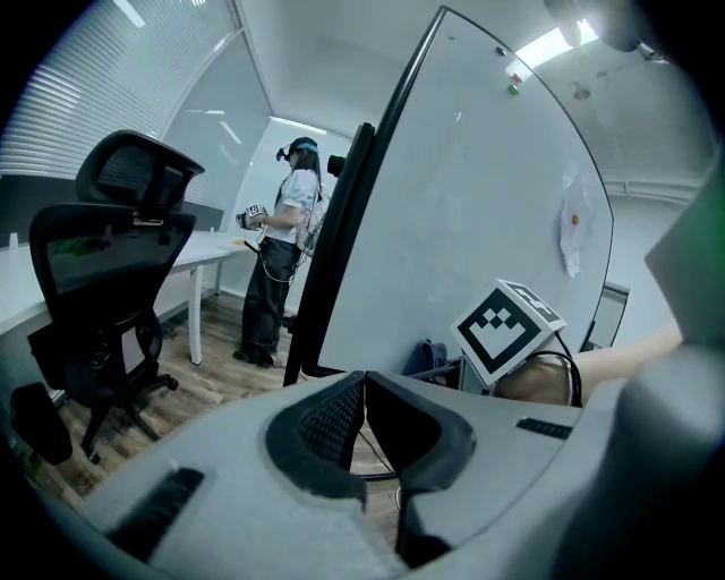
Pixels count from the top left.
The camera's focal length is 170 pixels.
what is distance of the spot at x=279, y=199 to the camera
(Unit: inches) 37.4 in
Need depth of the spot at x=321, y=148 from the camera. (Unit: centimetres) 166.9 cm
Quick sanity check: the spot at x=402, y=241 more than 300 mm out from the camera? nope
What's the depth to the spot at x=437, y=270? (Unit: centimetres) 22.3 cm
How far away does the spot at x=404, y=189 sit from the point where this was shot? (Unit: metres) 0.189 m
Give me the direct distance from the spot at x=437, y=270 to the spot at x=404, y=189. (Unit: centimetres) 11.4 cm
